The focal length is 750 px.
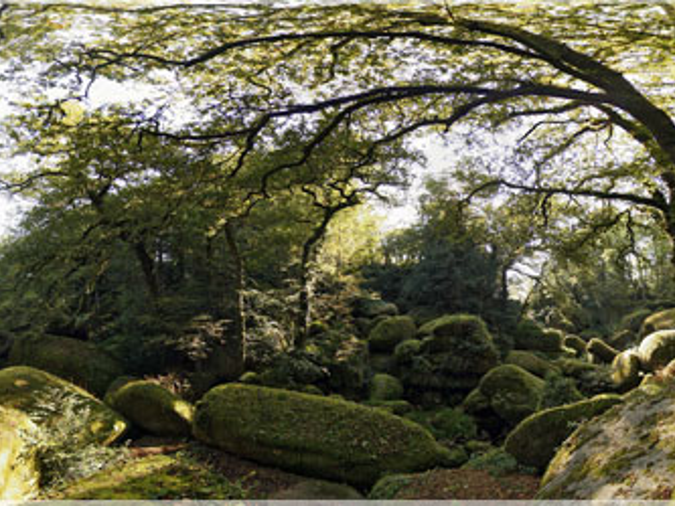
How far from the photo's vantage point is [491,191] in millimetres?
11011

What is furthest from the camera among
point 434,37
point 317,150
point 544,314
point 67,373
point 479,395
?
point 544,314

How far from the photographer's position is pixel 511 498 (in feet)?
26.1

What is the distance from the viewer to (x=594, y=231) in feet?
34.0

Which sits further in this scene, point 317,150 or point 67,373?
point 67,373

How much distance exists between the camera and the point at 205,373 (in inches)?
715

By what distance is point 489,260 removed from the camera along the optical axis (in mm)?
22678

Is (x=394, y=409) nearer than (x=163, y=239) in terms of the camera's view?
Yes

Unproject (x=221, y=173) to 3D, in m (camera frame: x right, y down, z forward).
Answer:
(-1.35, -1.00, 9.79)

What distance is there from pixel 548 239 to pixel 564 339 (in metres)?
13.3

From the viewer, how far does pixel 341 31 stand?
8.09 m

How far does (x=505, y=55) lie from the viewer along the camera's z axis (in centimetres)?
849

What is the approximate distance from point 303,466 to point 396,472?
1.25m

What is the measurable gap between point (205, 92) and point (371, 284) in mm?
17774

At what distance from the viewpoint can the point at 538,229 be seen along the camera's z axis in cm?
1084

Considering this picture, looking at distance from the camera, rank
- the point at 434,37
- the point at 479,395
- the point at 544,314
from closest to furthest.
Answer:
the point at 434,37
the point at 479,395
the point at 544,314

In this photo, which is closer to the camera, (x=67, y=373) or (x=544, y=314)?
(x=67, y=373)

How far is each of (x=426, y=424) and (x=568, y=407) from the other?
20.6 ft

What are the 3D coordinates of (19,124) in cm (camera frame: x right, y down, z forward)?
(-317, -133, 856)

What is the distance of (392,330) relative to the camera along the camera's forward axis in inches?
832

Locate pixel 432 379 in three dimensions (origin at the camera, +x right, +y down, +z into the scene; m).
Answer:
(2.38, 3.07, 18.05)

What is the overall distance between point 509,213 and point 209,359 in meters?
9.59

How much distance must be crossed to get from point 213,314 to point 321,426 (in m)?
8.50
